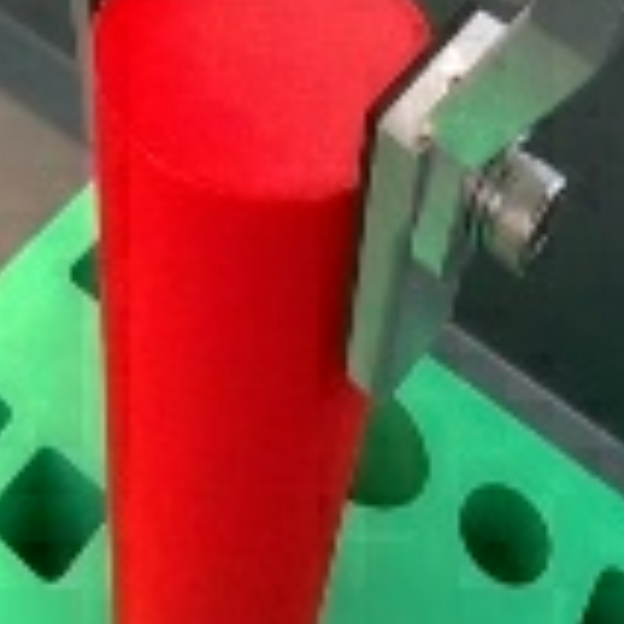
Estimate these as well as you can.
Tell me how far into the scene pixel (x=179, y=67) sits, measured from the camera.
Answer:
~12.8cm
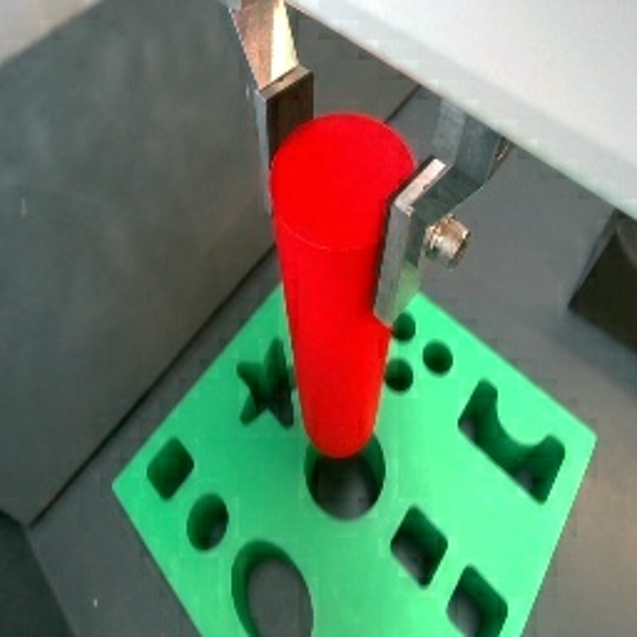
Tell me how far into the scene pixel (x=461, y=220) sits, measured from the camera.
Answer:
~39.6cm
